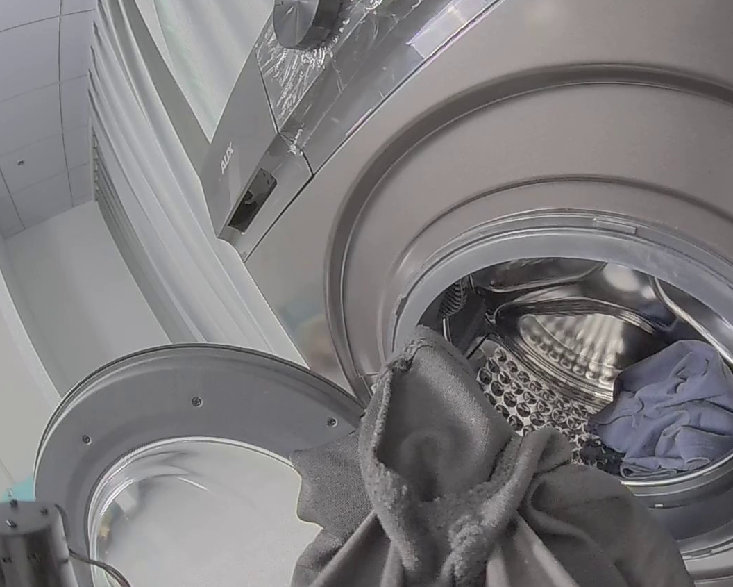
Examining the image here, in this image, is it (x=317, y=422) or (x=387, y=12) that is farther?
(x=317, y=422)

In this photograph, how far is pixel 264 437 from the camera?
1.078 feet

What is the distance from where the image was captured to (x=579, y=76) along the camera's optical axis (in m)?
0.120

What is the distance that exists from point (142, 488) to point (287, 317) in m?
0.237

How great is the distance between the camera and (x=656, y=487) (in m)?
0.251

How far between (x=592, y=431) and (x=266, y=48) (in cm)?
59.5

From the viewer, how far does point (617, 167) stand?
0.131m

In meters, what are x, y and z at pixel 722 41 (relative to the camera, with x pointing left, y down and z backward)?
(-0.121, -0.094, -0.072)

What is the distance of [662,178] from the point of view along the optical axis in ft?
0.389

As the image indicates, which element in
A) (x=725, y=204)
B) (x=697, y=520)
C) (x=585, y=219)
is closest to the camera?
(x=725, y=204)

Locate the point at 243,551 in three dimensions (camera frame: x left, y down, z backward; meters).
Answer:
(0.137, 0.262, -0.323)

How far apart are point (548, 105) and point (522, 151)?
0.087 feet

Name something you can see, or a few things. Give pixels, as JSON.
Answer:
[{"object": "grey garment", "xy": [437, 437]}]

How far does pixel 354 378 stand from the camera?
37.9 centimetres

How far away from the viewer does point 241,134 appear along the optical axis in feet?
0.979

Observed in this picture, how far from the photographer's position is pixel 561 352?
52.9 cm

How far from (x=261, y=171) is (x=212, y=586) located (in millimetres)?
407

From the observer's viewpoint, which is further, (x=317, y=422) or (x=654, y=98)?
(x=317, y=422)
